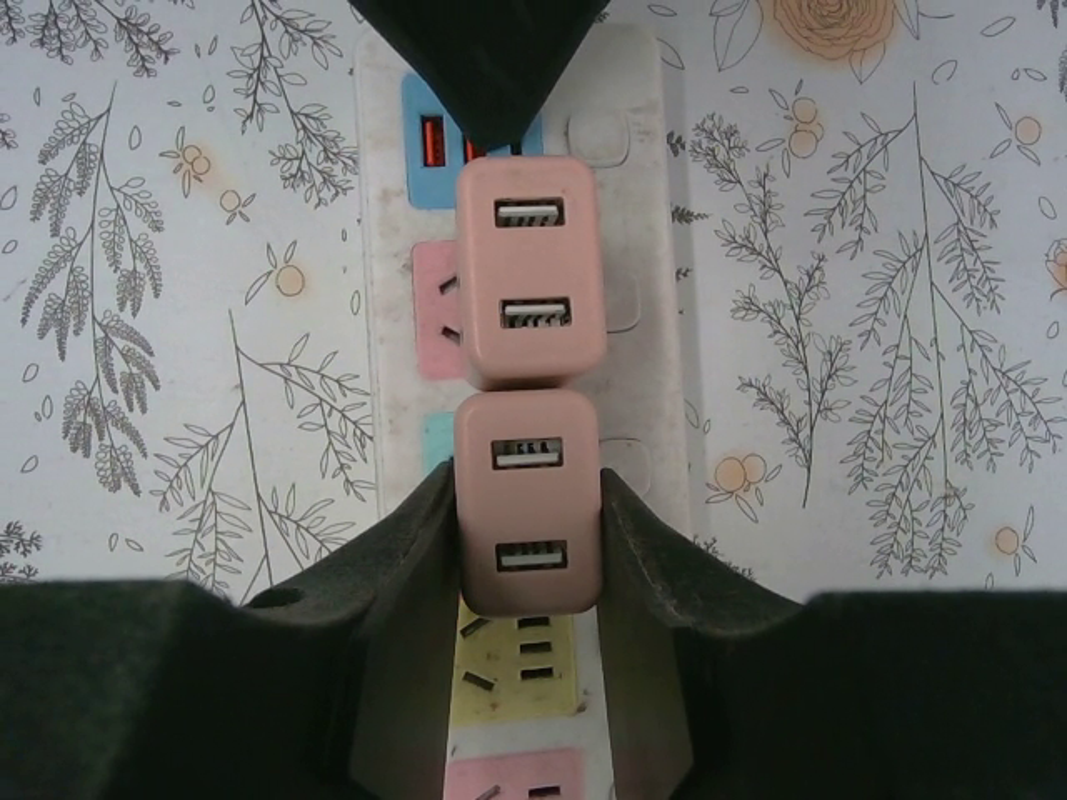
**Range to the strip at (642, 252)?**
6.5 inches

**gripper aperture needed for the pink USB plug at (530, 459)?**
1.0 inches

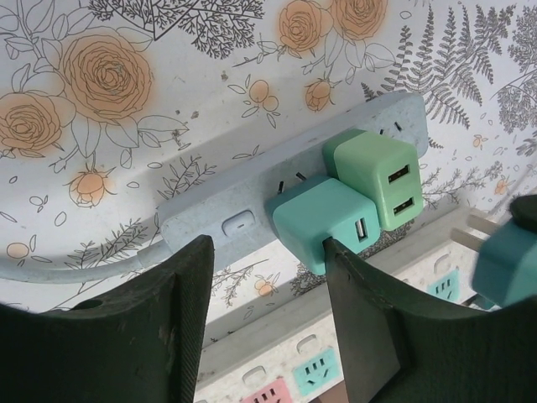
**Range to the teal plug at (323, 222)?**
5.8 inches

**gripper aperture needed for the green plug at (372, 175)?**
1.2 inches

